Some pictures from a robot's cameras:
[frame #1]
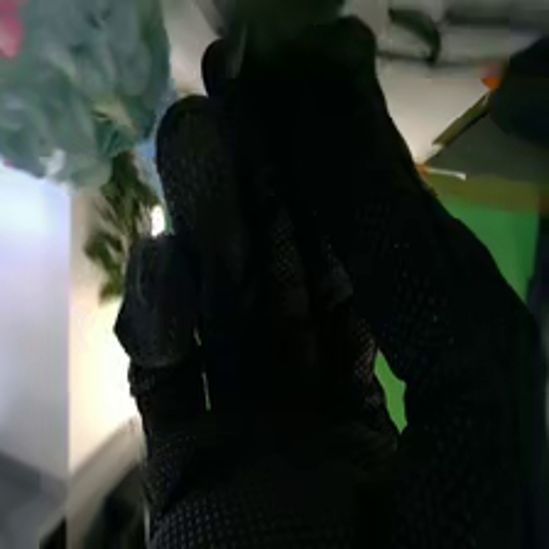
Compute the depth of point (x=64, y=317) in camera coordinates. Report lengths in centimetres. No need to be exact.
250 centimetres

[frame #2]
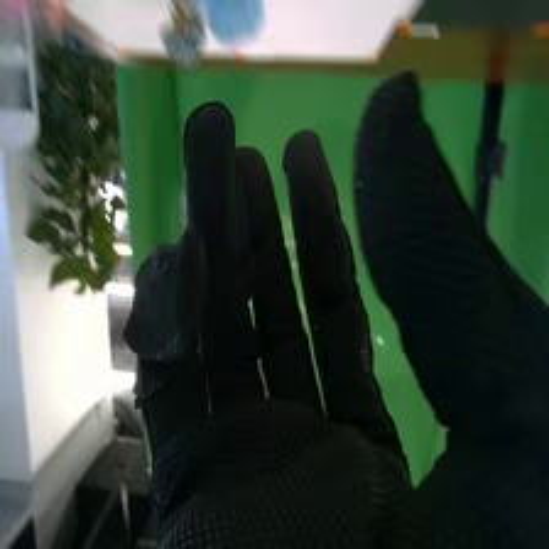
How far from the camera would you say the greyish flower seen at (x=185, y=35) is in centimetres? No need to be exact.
22 centimetres

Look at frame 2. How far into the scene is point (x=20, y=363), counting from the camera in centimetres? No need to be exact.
233 centimetres

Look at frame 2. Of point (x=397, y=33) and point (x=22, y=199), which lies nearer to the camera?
point (x=397, y=33)

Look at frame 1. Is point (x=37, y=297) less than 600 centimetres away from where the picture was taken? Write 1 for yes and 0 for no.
1

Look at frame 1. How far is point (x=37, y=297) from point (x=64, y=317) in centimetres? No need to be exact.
28 centimetres

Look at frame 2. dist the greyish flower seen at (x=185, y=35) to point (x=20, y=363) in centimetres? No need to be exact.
302 centimetres

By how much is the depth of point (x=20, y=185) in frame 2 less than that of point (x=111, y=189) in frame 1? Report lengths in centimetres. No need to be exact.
40 centimetres

